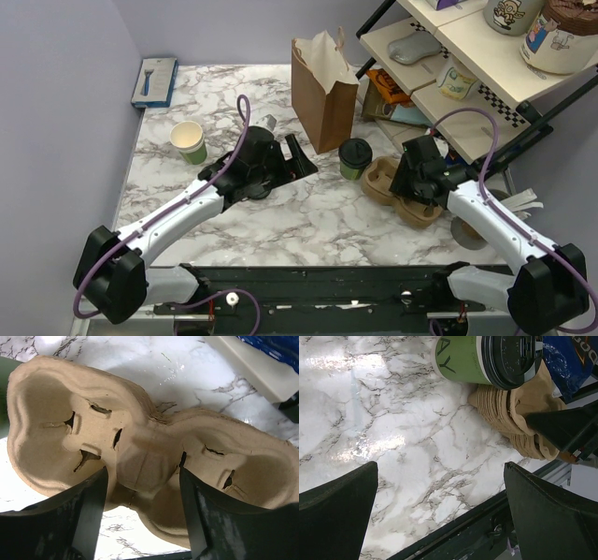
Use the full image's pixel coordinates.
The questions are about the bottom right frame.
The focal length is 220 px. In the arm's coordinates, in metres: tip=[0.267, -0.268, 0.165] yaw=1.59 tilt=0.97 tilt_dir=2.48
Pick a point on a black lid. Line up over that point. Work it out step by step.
Black lid: pixel (512, 344)
Spot straight below the gripper: (358, 439)
Offset right in the picture: about 0.118 m
Offset up in the picture: about 0.101 m
Picture right, in the arm's axes = (cos(yaw), sin(yaw)) = (cos(1.59), sin(1.59)) = (-0.019, 1.000)
Picture up, in the arm's axes = (-sin(yaw), cos(yaw)) = (-1.000, -0.019)
Move = offset right * picture right + offset up * picture up = 0.118 * (-0.019, 1.000) + 0.101 * (-1.000, -0.019) = (-0.103, 0.116) m
New position = tip + move = (0.267, -0.268) + (-0.103, 0.116) = (0.164, -0.152) m
Distance to move = sqrt((-0.103)^2 + 0.116^2) = 0.155 m
Lined up already (within 0.02 m)? 0.155 >= 0.02, so no
